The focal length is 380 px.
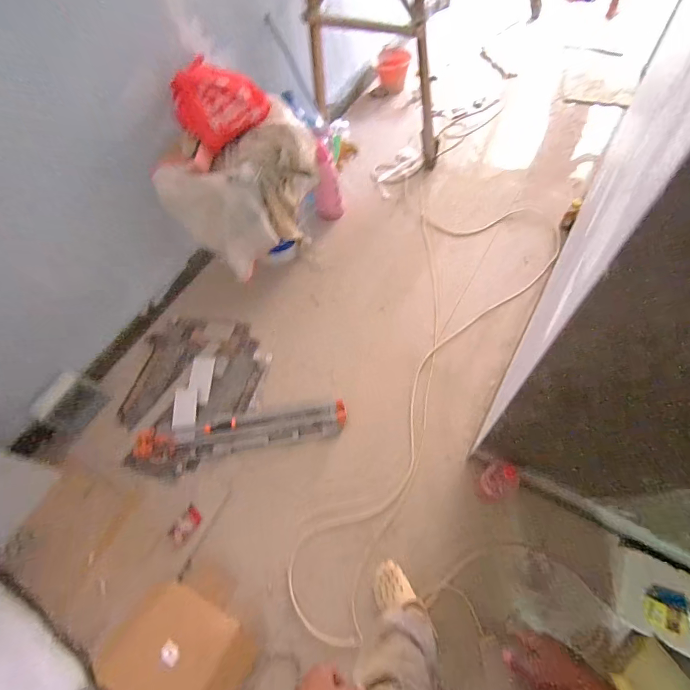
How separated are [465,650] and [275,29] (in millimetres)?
2553

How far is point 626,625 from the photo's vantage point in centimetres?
102.5

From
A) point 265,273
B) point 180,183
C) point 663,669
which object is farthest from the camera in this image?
point 265,273

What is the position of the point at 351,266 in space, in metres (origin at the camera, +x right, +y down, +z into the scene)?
(0.042, -0.389, 1.870)

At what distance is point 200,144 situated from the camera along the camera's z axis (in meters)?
1.34

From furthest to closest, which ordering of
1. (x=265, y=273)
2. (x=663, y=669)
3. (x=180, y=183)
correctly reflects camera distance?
(x=265, y=273) > (x=180, y=183) > (x=663, y=669)

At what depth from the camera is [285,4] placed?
171.7 centimetres

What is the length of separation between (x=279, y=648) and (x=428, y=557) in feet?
1.76

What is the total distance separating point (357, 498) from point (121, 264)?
1366mm

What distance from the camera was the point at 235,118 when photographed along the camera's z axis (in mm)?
1320

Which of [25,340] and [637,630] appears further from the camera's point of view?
[25,340]

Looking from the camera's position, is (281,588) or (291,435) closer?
(281,588)

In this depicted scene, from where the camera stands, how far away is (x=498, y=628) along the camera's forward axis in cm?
111.7

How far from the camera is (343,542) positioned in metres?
1.32

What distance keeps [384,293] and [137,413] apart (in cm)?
118.1

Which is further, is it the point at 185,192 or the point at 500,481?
the point at 185,192

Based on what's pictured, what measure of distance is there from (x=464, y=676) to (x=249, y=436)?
1035 mm

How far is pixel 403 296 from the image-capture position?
1768mm

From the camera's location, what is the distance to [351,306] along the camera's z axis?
179.2 cm

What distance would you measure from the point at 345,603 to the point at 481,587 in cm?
43.8

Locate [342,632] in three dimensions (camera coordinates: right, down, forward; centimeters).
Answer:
(-0.4, 88.6, 117.1)

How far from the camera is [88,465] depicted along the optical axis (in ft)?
4.99

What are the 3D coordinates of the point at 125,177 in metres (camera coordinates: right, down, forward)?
(-0.891, -0.685, 1.599)
